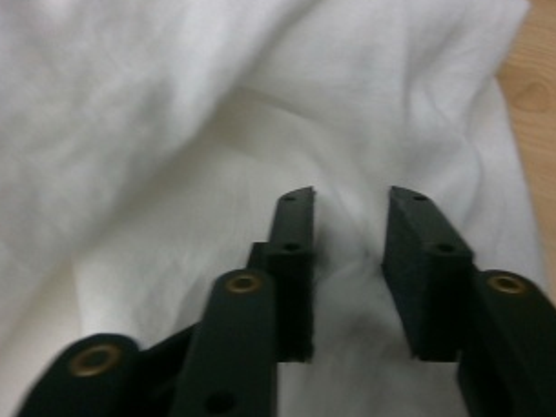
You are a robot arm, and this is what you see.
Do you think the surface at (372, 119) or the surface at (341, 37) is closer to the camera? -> The surface at (372, 119)
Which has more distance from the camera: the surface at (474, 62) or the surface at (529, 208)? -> The surface at (474, 62)
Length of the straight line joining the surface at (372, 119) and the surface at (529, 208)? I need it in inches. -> 2.0 inches
